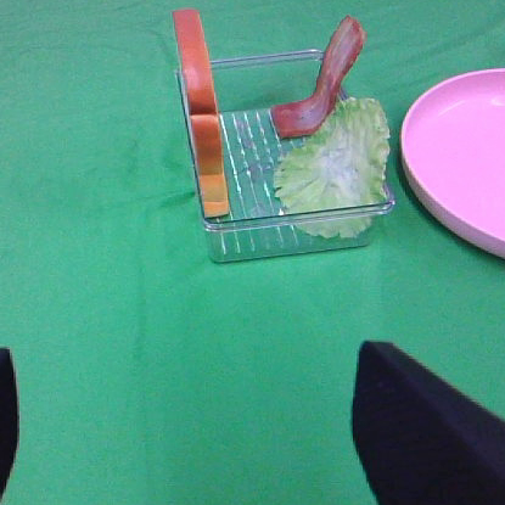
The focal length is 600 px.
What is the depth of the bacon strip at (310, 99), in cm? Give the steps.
Real span ~ 10.8 cm
Edges: (281, 137), (363, 31)
Span in the image = sqrt((363 - 281)**2 + (137 - 31)**2) = 134 px
Depth = focal length * real span / span in the image = 600 * 10.8 / 134 = 48.4 cm
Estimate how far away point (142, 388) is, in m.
0.38
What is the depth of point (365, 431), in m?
0.11
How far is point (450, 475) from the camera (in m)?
0.08
